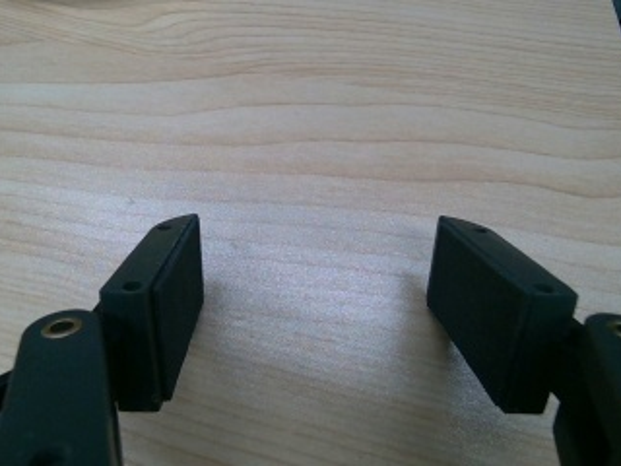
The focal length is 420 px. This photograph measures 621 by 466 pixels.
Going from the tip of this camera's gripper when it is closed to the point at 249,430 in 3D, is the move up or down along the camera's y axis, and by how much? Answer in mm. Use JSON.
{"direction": "down", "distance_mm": 38}

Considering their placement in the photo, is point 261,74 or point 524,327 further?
point 261,74

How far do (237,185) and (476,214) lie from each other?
0.231 feet

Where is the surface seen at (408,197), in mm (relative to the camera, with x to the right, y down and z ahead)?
(29, -11, 127)

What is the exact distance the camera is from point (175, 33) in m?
0.156

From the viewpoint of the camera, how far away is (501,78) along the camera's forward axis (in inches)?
6.02

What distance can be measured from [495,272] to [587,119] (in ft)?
0.338

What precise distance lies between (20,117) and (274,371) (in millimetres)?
117

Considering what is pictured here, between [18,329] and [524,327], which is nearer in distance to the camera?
[524,327]

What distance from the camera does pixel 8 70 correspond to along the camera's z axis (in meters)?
0.142

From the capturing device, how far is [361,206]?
0.124 m

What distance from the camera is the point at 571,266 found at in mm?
119

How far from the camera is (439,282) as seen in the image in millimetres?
94

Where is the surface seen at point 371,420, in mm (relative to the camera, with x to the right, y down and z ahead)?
(14, 43, 98)

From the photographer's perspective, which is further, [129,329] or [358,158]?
[358,158]

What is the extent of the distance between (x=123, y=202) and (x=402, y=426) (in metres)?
0.095

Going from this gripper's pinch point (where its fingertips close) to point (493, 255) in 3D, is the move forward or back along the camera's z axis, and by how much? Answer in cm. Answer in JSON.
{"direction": "back", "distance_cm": 3.4}

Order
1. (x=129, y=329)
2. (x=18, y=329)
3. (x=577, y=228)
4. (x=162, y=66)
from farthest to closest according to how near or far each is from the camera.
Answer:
(x=162, y=66) → (x=577, y=228) → (x=18, y=329) → (x=129, y=329)

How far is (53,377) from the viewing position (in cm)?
5.2

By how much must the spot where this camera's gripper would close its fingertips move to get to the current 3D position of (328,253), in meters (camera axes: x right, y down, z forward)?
(0.004, -0.001, 0.004)

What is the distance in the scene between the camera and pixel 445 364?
0.105 metres

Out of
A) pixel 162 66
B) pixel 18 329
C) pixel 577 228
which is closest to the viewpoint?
pixel 18 329

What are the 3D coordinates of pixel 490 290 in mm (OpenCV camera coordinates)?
(31, 10, 76)

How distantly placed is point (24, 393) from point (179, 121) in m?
0.103

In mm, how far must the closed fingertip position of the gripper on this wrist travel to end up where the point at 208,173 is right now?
43

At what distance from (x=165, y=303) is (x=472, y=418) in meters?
0.075

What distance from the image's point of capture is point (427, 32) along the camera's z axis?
163 mm
